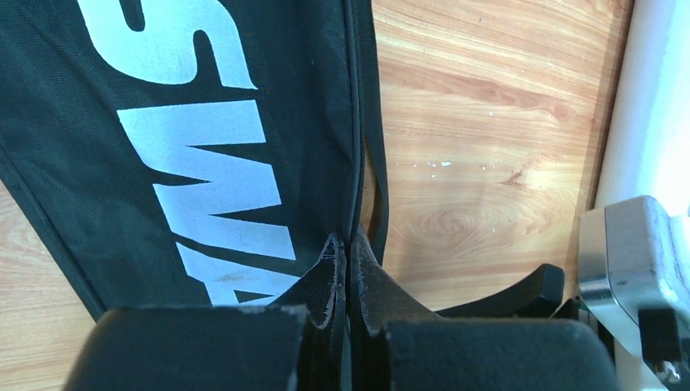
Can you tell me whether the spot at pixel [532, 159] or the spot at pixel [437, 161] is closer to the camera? the spot at pixel [437, 161]
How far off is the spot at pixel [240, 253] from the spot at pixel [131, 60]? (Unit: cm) 10.3 centimetres
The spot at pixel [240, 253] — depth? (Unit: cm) 18.8 centimetres
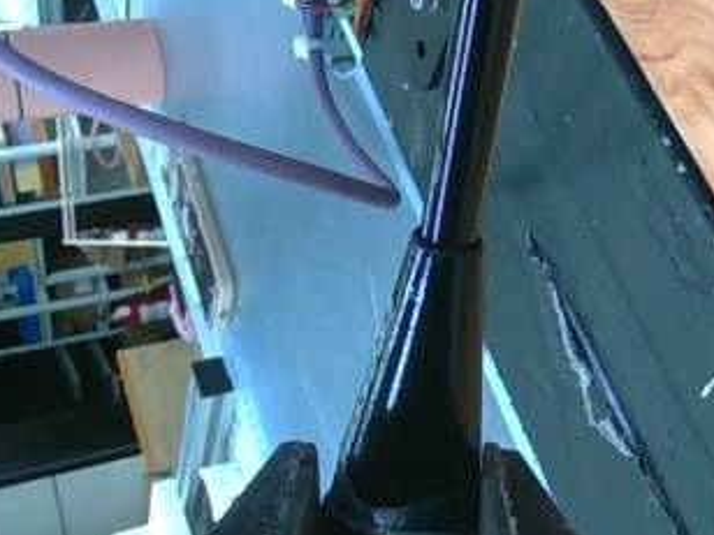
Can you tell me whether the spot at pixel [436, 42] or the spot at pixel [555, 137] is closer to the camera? the spot at pixel [555, 137]
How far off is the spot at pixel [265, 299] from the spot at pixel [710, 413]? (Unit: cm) 39.5 centimetres
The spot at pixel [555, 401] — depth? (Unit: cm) 30.3 centimetres
